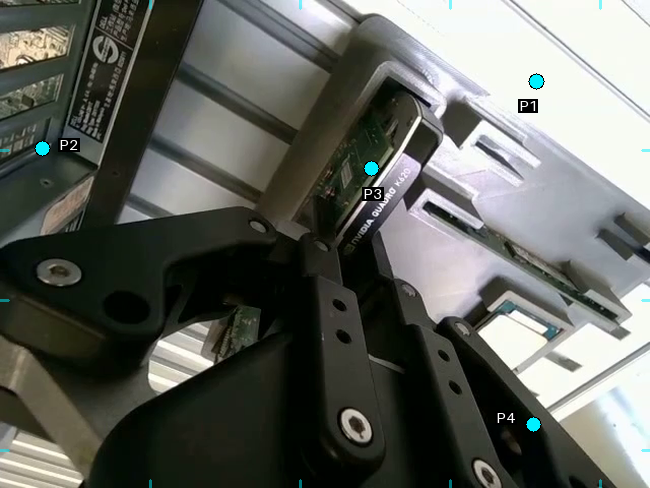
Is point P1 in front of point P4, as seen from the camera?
no
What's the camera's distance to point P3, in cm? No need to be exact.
13 centimeters
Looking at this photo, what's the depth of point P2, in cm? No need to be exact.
17 centimeters
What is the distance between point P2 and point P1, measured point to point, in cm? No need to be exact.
22 centimeters
